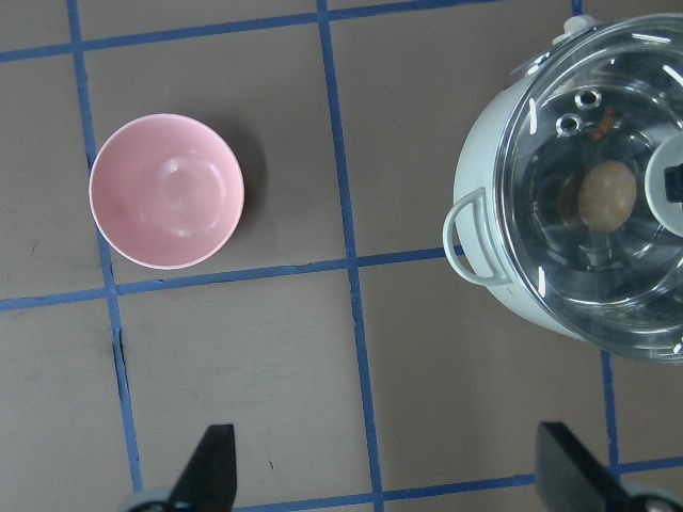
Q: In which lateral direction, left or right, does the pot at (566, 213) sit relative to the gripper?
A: Right.
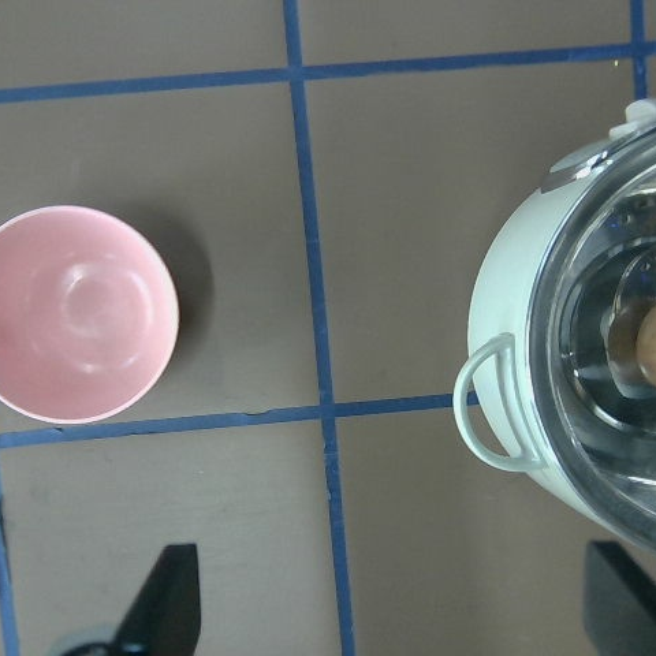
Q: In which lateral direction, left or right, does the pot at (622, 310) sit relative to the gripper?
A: Right.
